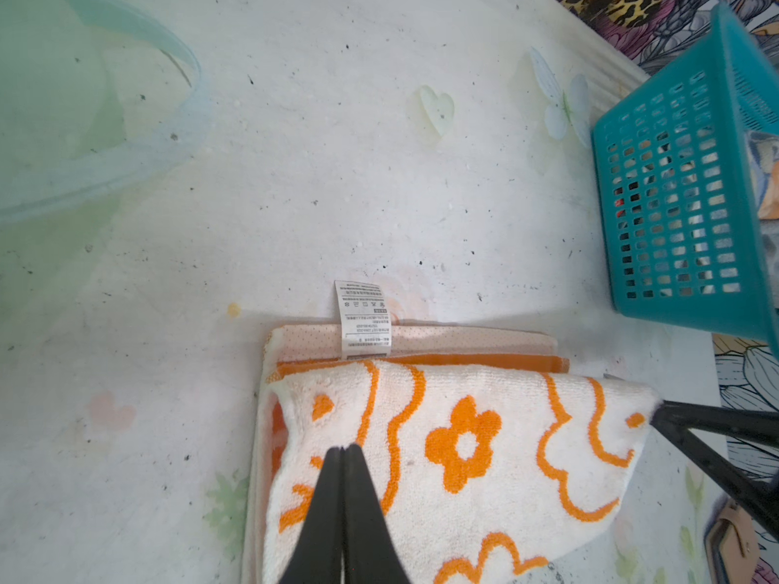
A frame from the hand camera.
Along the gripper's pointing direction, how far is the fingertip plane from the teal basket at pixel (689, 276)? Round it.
18 cm
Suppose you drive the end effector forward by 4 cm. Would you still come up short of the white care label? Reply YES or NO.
YES
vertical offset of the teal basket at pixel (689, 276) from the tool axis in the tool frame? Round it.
Down 3 cm
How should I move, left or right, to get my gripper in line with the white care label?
Right
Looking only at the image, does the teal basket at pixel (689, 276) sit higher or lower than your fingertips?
Higher
